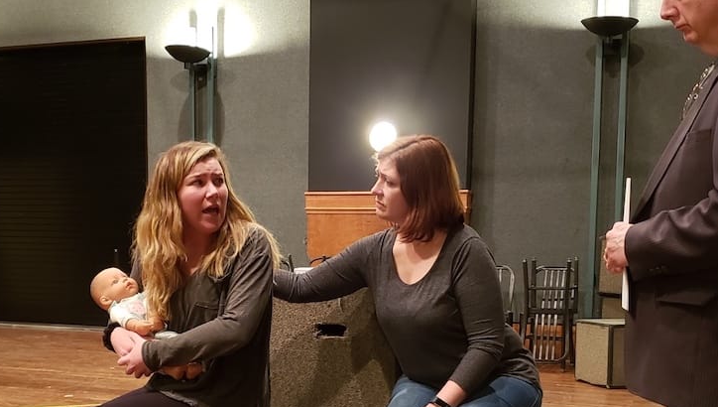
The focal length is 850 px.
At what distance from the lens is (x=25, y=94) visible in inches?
325

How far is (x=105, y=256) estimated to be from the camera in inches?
314

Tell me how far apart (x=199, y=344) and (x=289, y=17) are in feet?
19.1

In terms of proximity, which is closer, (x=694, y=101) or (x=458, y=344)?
(x=694, y=101)

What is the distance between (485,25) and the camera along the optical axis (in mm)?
7013

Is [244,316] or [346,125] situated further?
[346,125]

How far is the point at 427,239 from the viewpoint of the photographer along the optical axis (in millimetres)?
2310

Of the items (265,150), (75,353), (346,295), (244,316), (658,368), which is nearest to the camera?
(658,368)

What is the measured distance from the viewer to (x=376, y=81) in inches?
272

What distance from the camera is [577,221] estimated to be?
22.3 ft

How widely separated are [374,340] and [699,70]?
5045 mm

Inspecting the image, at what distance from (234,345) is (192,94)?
233 inches

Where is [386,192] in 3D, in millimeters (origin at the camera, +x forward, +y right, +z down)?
(2294, 72, -29)

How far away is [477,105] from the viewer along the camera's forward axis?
699cm

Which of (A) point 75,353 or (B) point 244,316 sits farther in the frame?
(A) point 75,353

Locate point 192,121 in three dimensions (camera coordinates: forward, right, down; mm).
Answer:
(7683, -1513, -742)

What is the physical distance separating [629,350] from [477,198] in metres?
5.39

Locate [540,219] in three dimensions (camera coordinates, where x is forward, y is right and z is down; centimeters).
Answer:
(686, 144, 14)

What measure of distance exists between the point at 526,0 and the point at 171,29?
316cm

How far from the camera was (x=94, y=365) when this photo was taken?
5885mm

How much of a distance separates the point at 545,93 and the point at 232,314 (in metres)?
5.25

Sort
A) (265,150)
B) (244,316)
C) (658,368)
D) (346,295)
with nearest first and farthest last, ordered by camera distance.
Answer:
1. (658,368)
2. (244,316)
3. (346,295)
4. (265,150)

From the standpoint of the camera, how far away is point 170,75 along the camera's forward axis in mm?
7777
